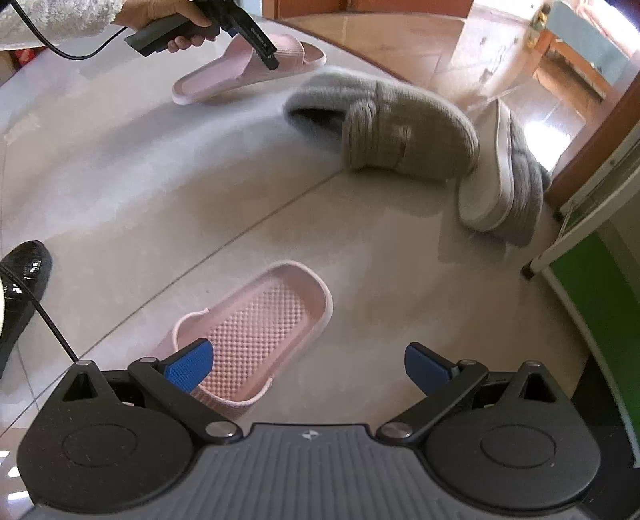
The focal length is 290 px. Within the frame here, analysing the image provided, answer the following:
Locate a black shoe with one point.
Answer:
(20,288)

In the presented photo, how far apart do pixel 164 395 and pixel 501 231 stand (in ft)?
1.208

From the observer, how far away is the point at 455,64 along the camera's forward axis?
0.670m

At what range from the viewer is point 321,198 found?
331 mm

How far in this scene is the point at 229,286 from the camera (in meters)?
0.283

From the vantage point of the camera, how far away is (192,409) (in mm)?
64

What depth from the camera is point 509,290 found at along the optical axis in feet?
1.019

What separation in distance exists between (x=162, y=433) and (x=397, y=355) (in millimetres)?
250

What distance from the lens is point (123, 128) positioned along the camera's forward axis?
0.362m

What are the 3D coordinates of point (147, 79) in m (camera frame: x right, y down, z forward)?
(-0.299, -0.356, 0.418)

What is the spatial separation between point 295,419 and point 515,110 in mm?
913

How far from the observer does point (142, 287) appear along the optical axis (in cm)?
27.5

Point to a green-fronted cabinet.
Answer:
(600, 300)

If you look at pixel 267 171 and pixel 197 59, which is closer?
pixel 267 171

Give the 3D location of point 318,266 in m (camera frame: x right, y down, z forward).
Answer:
(0.009, -0.006, 0.298)

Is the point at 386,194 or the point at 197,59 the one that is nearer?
the point at 386,194

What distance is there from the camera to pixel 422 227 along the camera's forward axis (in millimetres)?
328

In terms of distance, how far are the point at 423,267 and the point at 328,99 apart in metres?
0.220
